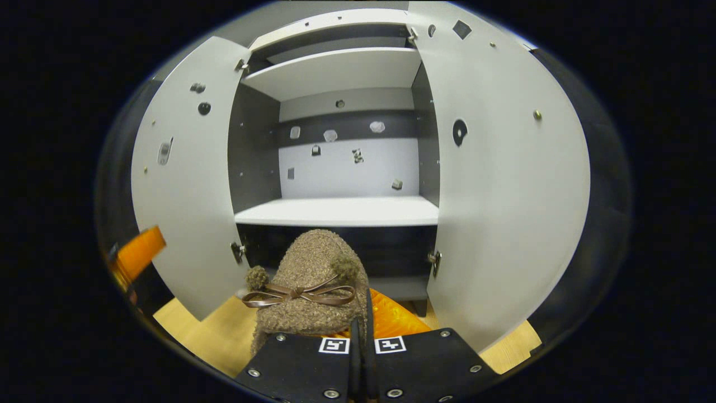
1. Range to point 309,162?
About 60.9 cm
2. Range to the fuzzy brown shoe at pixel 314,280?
About 12.6 cm
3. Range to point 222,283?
About 29.5 cm
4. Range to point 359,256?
About 53.4 cm
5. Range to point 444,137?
About 24.9 cm
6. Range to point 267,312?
About 9.0 cm
